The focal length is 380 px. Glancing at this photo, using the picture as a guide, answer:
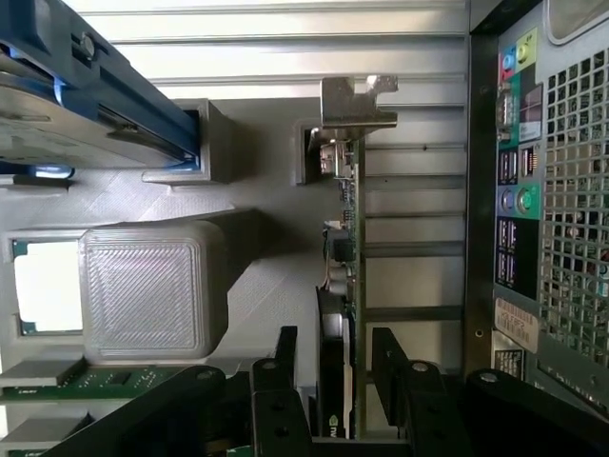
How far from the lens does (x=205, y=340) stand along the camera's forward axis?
0.079 meters

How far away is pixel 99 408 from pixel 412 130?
0.250 meters

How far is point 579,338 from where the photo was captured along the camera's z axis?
0.142 m

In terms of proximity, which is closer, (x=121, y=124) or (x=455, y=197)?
(x=121, y=124)

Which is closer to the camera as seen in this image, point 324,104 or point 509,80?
point 324,104

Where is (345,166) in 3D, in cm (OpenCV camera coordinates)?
(1.5, -2.4, 13.6)

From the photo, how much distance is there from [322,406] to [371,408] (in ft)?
0.319

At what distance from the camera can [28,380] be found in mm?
199

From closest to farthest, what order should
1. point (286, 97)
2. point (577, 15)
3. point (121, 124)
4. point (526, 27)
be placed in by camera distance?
point (121, 124) → point (577, 15) → point (526, 27) → point (286, 97)

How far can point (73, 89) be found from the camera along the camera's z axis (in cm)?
8.1

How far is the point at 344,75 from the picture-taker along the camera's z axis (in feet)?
0.701

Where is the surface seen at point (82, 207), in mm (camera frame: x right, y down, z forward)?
(-128, -15, 215)

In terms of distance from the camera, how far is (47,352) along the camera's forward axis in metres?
0.219

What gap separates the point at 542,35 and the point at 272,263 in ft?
0.558

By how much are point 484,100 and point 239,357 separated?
19.9 centimetres

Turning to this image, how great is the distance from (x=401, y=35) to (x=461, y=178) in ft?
0.291

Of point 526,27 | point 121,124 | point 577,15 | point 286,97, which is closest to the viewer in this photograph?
point 121,124

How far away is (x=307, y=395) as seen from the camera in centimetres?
22.2

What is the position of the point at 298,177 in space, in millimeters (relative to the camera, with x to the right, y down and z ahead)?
(-3, -27, 182)

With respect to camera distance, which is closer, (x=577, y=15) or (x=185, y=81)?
(x=577, y=15)

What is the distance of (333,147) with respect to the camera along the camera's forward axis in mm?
144

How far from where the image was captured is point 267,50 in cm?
21.2
